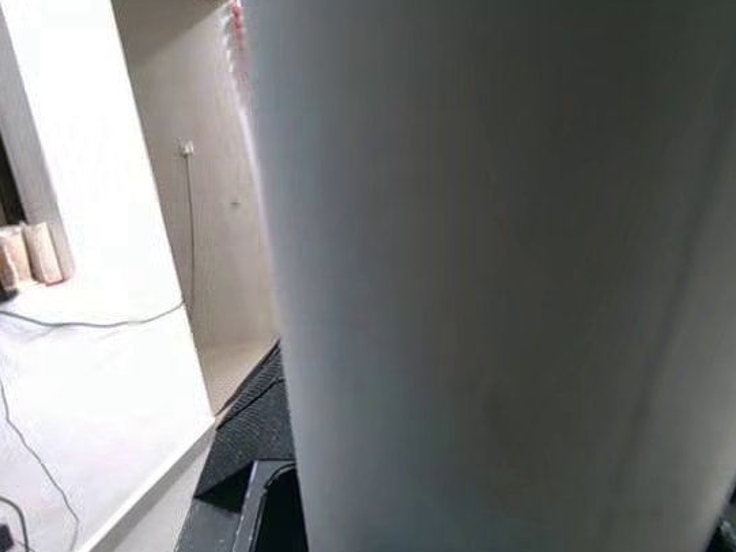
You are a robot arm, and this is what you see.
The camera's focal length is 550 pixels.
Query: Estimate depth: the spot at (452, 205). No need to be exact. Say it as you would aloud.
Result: forty-six millimetres
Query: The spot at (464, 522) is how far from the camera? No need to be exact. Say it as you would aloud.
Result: sixty-one millimetres
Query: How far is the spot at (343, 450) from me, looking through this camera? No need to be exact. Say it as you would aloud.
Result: sixty-three millimetres
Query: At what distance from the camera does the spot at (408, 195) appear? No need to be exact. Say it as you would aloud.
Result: forty-seven millimetres
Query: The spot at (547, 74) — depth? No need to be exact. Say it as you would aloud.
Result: forty-one millimetres
